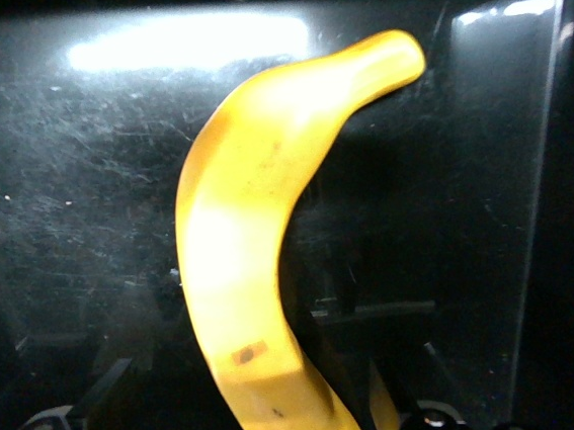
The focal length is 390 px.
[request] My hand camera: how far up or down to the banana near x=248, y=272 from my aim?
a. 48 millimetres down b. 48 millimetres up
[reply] b.
